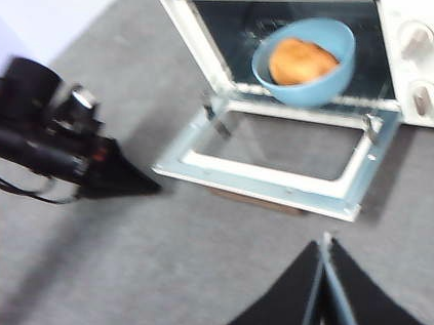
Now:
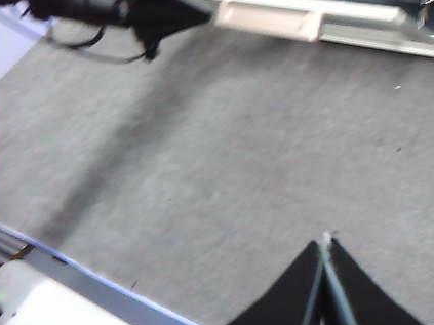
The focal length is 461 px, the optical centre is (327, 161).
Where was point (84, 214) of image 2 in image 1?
[41, 296]
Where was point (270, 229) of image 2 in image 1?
[236, 300]
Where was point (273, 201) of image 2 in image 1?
[238, 271]
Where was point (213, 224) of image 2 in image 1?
[177, 298]
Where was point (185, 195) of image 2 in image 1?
[147, 270]
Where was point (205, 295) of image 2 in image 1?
out of view
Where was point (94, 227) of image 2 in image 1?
[52, 309]
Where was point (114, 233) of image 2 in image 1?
[72, 314]
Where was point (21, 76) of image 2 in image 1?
out of view
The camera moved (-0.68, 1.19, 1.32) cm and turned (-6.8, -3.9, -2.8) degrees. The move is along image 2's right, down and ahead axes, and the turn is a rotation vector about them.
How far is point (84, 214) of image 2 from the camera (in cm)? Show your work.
Same point in image 1: (41, 296)
Lens distortion: small
With the camera's turn undone = (41, 296) rotated by (6.8, 3.9, 2.8) degrees = (85, 222)
Disparity in y = 222 − 214 = 8 px, too small to triangulate
Depth ≈ 59.4 cm
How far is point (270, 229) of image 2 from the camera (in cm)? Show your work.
Same point in image 1: (236, 300)
Lens distortion: small
With the camera's turn undone = (236, 300) rotated by (6.8, 3.9, 2.8) degrees = (265, 237)
Disparity in y = 237 − 229 = 8 px, too small to triangulate
Depth ≈ 50.5 cm
